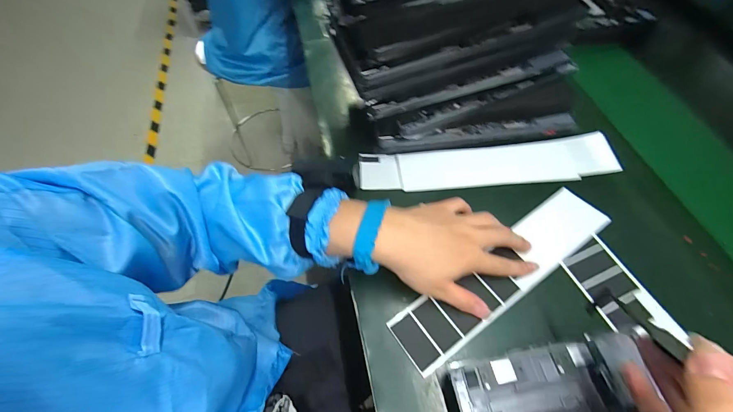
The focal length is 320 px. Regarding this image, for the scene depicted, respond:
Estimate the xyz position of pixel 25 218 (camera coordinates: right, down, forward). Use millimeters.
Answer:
(-221, 8, 210)

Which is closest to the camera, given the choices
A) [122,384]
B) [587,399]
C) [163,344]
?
[122,384]

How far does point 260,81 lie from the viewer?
101.2 centimetres

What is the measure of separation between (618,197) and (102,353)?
506 millimetres

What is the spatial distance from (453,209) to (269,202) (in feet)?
0.610

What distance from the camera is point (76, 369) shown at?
179 mm

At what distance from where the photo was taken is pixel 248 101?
59.82 inches

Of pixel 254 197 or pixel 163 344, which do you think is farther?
pixel 254 197

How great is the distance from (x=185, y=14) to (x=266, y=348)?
79.20 inches

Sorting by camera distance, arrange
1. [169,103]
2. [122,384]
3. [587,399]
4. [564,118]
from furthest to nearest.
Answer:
[169,103] → [564,118] → [587,399] → [122,384]

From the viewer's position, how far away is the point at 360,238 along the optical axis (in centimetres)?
28.3

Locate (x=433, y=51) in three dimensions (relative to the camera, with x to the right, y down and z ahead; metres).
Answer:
(0.067, -0.155, 0.326)

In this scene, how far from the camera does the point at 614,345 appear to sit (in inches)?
10.89

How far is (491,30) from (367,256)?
0.851 feet

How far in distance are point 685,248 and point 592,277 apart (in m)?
0.114

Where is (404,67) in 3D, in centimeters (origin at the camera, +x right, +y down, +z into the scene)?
(3.9, -14.1, 32.9)

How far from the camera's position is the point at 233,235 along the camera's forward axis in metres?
0.307

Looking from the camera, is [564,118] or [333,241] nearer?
[333,241]

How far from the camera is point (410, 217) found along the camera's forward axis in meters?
0.300

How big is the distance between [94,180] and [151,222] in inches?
2.06

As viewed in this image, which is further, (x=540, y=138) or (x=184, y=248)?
(x=540, y=138)

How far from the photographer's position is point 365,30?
0.953 feet

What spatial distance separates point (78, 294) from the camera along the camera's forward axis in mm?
195
